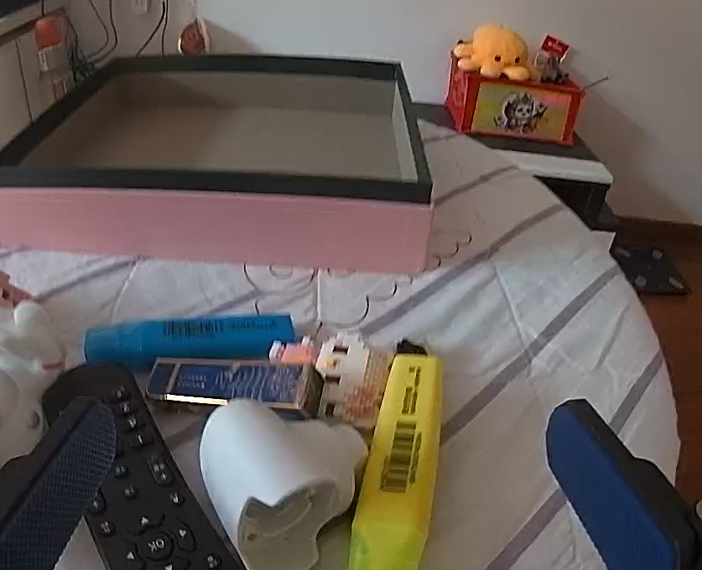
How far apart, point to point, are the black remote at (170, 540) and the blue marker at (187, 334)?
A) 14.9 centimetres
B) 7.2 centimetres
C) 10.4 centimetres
C

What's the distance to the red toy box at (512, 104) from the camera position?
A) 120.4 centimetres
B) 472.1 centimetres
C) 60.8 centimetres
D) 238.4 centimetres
A

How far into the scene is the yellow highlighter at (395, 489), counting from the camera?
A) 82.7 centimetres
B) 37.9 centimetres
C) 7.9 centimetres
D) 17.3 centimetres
D

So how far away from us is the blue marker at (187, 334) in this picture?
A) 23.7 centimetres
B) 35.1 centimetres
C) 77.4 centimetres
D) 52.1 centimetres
A

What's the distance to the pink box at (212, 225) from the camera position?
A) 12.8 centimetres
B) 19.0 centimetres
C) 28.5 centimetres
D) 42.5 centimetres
C

